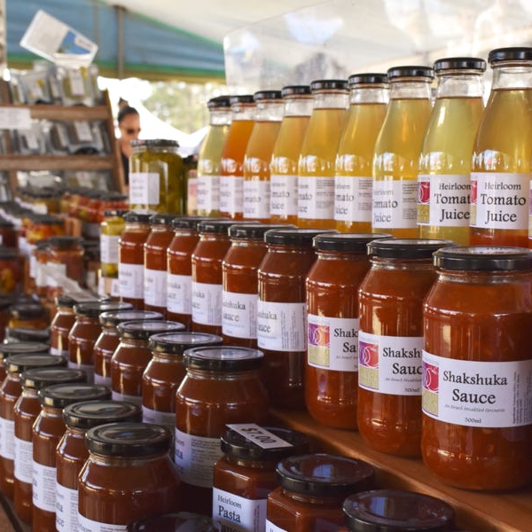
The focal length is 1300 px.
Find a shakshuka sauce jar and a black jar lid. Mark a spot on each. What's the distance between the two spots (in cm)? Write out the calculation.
Shakshuka sauce jar: pixel (481, 367), depth ≈ 79.4 cm
Black jar lid: pixel (486, 258), depth ≈ 79.1 cm
Offset across the image ≈ 6.7 cm
Depth offset = 79.4 − 79.1 = 0.3 cm
Distance = √(offset across the image² + depth offset²) = √(6.7² + 0.3²) = 6.7 cm
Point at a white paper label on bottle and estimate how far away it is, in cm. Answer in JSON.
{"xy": [479, 391], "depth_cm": 79.8}
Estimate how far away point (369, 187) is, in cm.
104.2
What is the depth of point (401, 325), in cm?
86.7
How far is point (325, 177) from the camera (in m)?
1.096
